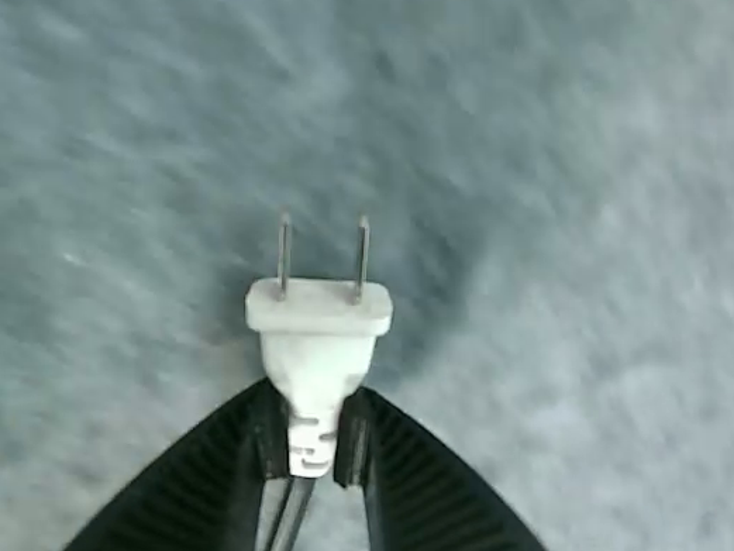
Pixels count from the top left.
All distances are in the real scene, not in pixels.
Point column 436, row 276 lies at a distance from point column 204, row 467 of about 6.9 centimeters.
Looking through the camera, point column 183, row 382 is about 13.9 centimeters away.
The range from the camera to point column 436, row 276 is 14.8 centimeters.
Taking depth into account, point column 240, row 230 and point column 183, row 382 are 3.5 centimeters apart.
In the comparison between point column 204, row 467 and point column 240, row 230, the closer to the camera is point column 204, row 467.
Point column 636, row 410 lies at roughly 16.6 centimeters from the camera.
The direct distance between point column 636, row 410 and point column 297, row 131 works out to 11.1 centimeters.
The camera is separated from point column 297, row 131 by 13.7 centimeters.
